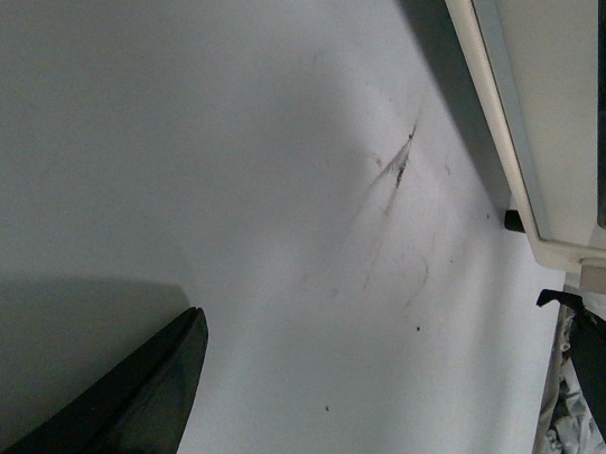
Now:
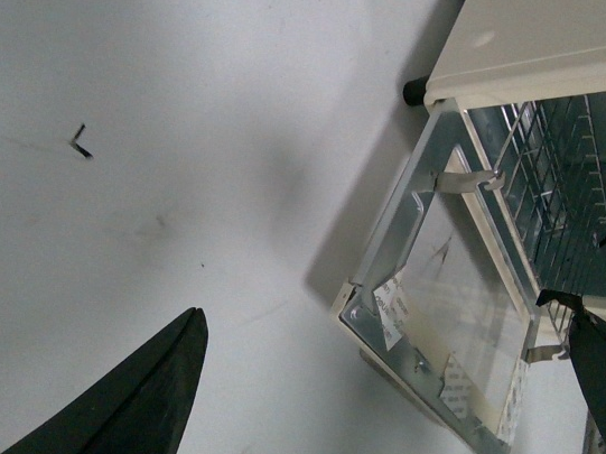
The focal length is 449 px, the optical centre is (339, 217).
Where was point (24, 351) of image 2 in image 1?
out of view
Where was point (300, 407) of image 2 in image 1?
out of view
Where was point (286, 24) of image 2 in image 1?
out of view
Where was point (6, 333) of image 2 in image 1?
out of view
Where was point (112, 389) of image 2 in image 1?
on the gripper
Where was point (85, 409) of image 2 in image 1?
on the gripper
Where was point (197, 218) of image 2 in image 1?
out of view
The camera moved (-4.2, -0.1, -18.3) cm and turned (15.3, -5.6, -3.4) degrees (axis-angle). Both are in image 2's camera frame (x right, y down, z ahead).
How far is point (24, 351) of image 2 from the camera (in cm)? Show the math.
Same point in image 1: out of view, so can't triangulate
Depth by eye ≈ 13.9 cm
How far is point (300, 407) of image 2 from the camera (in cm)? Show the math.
Same point in image 1: out of view, so can't triangulate
Depth by eye ≈ 23.4 cm
